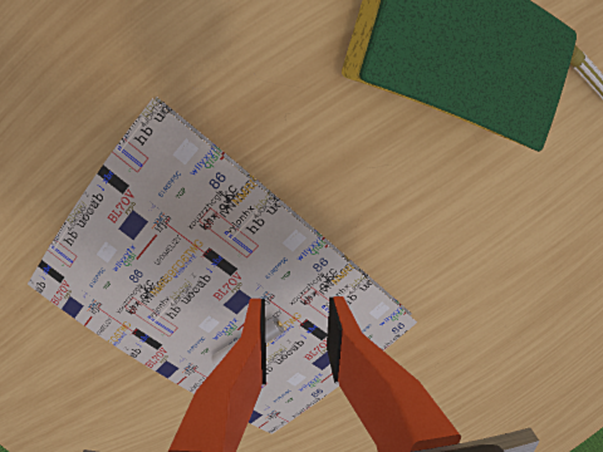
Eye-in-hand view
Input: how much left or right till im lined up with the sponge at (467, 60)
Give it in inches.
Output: Right by 2.7 inches
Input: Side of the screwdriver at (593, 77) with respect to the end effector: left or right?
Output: Right
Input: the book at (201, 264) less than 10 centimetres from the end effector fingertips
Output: Yes
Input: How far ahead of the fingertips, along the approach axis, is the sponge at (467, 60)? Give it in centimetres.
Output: 1.8 centimetres
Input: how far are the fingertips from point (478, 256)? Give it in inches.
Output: 5.3 inches
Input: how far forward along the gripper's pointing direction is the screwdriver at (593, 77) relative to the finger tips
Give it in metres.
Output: 0.049 metres
